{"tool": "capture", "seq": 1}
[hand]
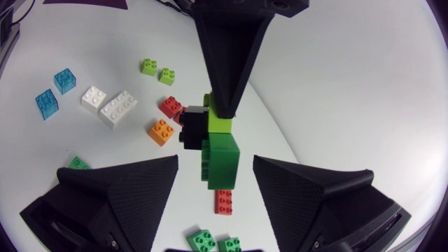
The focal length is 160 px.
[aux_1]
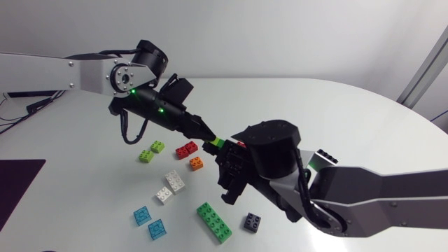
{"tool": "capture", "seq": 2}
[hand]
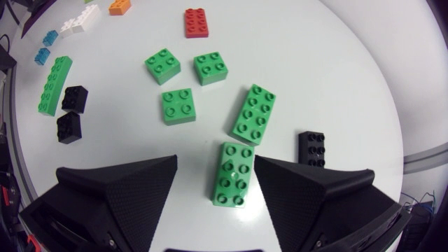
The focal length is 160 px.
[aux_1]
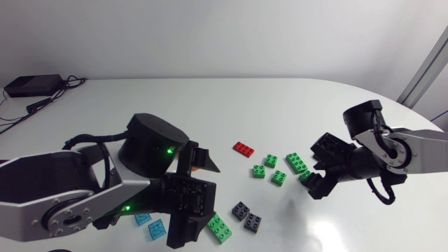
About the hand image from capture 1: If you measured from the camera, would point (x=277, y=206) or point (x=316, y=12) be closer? Point (x=277, y=206)
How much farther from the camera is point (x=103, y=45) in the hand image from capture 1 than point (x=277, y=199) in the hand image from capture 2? 7.2 inches
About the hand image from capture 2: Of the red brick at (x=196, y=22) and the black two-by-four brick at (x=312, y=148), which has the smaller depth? The black two-by-four brick
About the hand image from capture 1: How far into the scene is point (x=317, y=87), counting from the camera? Approx. 22.0 inches
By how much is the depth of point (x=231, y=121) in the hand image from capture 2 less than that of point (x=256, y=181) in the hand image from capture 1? 7.0 inches
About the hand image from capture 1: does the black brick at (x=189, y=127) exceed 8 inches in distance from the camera Nope
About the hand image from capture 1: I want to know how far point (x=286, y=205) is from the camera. Approx. 2.7 inches
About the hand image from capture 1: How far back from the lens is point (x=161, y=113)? Approx. 11.2 inches
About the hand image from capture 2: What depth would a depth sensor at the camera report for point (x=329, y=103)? Approx. 8.4 inches
